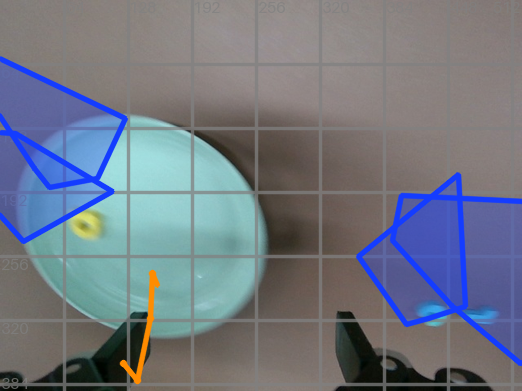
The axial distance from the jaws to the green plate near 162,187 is 0.11 m.
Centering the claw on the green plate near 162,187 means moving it 0.07 m to the left and 0.06 m up.
